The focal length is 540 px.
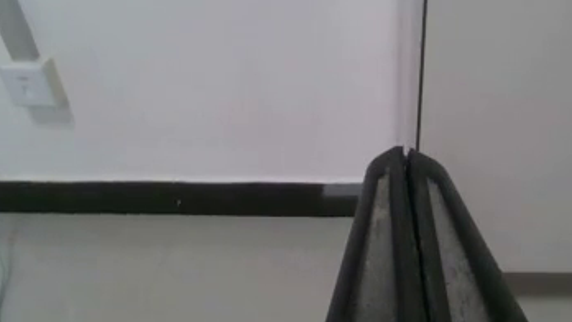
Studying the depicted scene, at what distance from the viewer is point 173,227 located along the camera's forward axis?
0.809m

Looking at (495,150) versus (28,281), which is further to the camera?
(28,281)

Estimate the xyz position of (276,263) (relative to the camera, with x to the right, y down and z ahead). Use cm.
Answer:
(-1.2, 14.1, 73.5)

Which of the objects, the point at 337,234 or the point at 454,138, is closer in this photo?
the point at 454,138

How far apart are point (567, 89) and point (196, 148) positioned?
1.651 feet

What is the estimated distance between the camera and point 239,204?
0.802 m

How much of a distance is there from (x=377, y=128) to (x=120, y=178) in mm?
380

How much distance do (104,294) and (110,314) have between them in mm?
35

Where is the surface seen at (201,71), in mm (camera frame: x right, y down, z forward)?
(-106, -113, 711)

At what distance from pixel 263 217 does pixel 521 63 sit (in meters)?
0.470

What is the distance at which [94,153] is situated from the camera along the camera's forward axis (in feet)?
2.629

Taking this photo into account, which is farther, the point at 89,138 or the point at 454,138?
the point at 89,138

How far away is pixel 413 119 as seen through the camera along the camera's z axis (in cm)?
45.7

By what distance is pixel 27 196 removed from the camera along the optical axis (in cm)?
84.6

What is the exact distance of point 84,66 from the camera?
0.730m

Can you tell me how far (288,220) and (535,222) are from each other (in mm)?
375

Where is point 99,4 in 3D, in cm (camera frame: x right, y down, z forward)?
(-22.0, -18.7, 68.4)

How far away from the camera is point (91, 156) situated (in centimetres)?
80.4

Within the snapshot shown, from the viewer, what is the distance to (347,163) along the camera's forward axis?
75.3 centimetres

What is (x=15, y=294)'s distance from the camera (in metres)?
0.750

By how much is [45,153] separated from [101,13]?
0.786 feet
